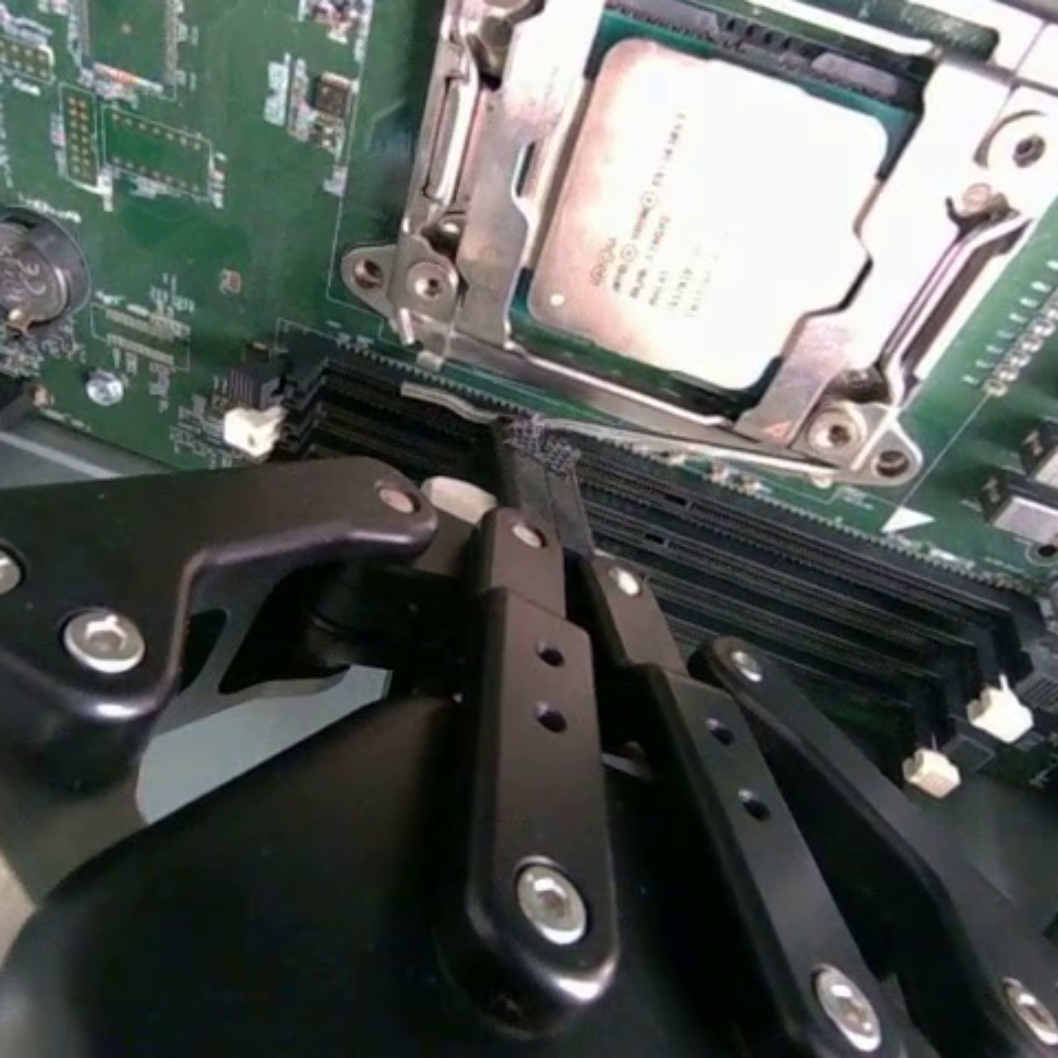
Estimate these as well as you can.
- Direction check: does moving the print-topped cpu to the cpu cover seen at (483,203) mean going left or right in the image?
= left
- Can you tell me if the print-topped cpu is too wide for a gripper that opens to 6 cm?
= No
